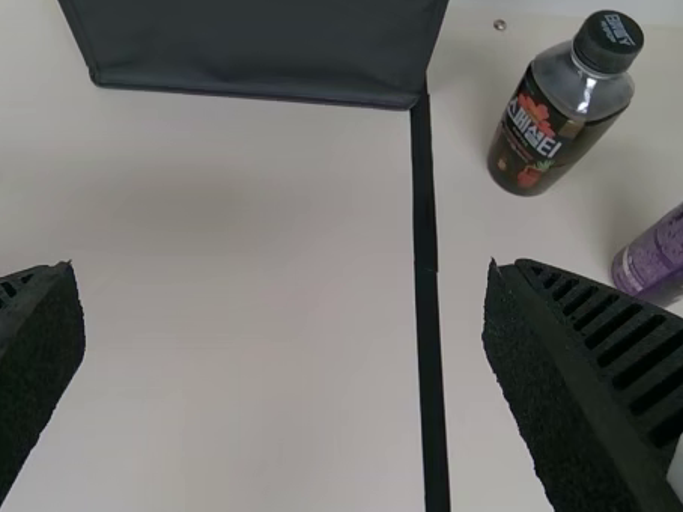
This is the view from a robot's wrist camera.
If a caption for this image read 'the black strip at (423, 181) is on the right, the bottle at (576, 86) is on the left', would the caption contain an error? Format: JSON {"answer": "yes"}
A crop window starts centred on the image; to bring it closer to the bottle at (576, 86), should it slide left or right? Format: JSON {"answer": "right"}
